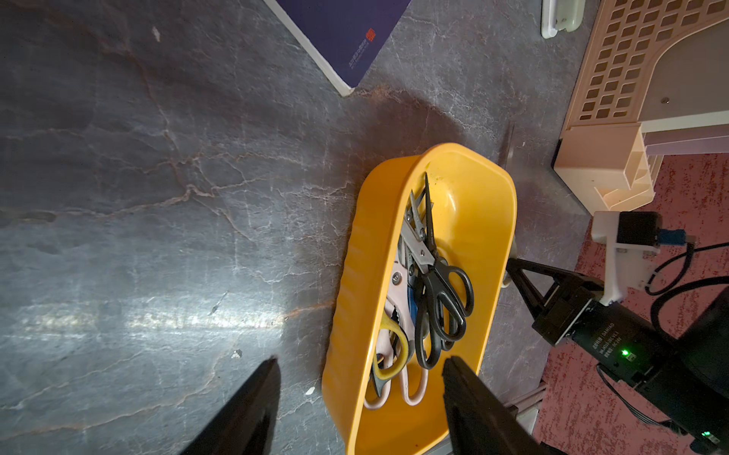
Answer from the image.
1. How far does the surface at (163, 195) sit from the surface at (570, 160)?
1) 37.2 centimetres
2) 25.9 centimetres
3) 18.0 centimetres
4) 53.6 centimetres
4
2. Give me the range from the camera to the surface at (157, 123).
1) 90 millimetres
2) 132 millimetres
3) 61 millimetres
2
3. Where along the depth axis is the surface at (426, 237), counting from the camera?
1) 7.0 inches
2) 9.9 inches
2
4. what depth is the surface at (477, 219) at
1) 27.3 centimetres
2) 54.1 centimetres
1
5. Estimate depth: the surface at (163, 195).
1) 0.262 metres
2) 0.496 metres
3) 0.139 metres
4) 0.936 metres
3
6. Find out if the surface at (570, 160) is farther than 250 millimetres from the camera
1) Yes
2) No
1
